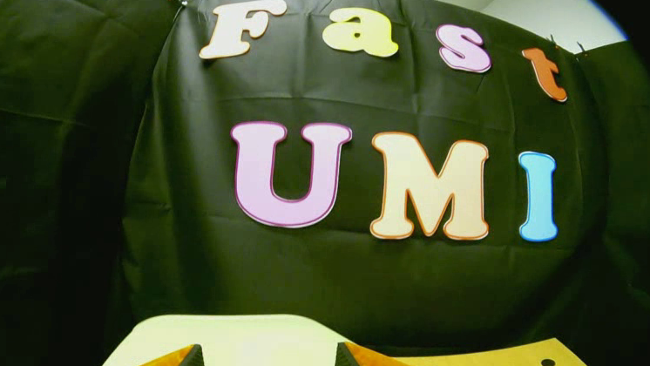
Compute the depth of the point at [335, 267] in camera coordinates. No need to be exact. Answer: 0.67 metres
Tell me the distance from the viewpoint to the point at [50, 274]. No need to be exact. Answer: 0.36 metres
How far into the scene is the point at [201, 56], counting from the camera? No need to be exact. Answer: 0.73 metres
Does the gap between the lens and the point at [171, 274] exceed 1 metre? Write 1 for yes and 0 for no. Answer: 0
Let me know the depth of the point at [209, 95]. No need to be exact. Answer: 0.71 metres
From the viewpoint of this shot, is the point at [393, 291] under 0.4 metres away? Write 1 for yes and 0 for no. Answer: 0
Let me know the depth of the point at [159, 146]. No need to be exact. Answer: 0.70 metres
